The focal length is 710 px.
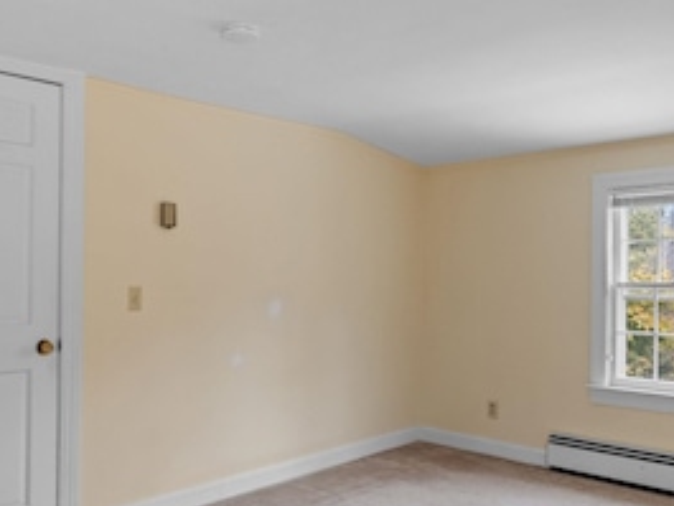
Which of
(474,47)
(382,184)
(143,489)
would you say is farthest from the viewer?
(382,184)

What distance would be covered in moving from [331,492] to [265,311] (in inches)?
45.4

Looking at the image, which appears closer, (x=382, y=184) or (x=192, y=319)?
(x=192, y=319)

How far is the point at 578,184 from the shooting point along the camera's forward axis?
4.76 meters

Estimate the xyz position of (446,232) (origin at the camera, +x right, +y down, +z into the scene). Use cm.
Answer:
(84, -15, 546)

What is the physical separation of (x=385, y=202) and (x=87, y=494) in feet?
9.38

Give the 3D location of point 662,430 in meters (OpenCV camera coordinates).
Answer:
(2.00, 1.10, 4.33)

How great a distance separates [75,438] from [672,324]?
3.52 m

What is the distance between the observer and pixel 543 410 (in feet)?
15.9

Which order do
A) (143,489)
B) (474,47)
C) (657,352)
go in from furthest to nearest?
1. (657,352)
2. (143,489)
3. (474,47)

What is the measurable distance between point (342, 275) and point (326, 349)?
519 millimetres

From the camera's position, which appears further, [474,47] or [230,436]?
[230,436]

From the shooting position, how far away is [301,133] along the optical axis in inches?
181

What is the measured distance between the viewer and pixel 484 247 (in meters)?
5.21

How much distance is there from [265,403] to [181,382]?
2.16 feet

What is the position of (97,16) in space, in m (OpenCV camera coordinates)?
(-0.90, -0.89, 2.73)

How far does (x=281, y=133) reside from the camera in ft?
14.6

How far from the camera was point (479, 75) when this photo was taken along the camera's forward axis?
11.1 ft

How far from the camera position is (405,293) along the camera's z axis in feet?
17.9

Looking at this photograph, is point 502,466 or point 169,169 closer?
point 169,169

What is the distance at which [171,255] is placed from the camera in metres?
3.86

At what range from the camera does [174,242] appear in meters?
3.88

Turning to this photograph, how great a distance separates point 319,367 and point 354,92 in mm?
1872
